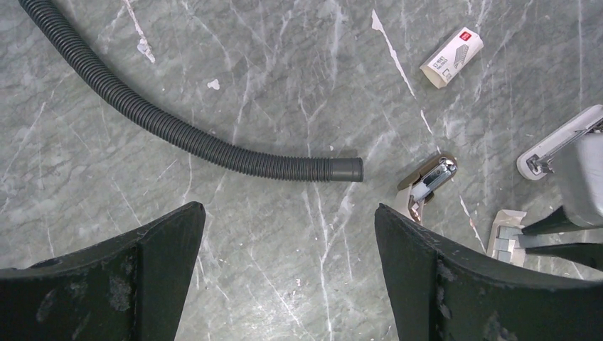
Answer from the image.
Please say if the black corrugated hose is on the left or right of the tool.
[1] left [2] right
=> 1
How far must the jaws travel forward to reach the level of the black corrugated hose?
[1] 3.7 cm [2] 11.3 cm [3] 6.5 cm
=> 2
